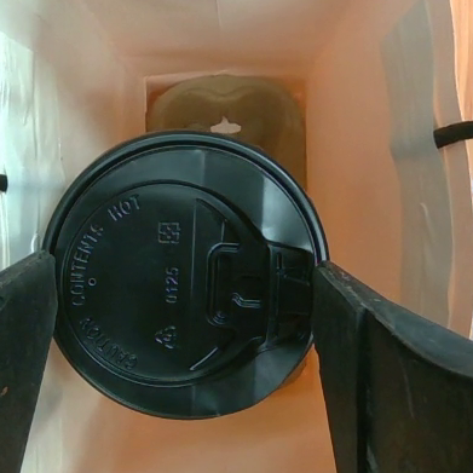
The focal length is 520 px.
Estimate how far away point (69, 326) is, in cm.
14.8
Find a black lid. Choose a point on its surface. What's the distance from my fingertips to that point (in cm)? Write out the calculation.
Where the fingertips would meet: at (182, 266), depth ≈ 14.9 cm
Black lid: at (180, 266), depth ≈ 14.9 cm
Ahead = object depth - fingertip depth = 14.9 - 14.9 = 0.0 cm
Right of the fingertips ≈ 0.0 cm
Down from the fingertips ≈ 0.0 cm
Straight-line distance = sqrt(ahead^2 + right^2 + down^2) = sqrt(0.0^2 + 0.0^2 + 0.0^2) = 0.0 cm
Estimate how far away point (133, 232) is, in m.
0.148
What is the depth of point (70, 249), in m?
0.148
